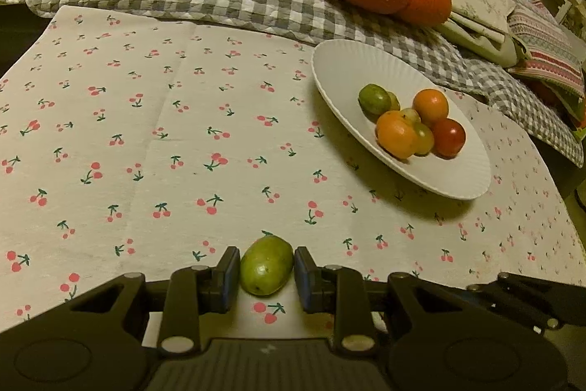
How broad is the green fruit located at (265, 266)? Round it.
3cm or so.

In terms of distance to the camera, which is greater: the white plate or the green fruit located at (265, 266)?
Looks like the white plate.

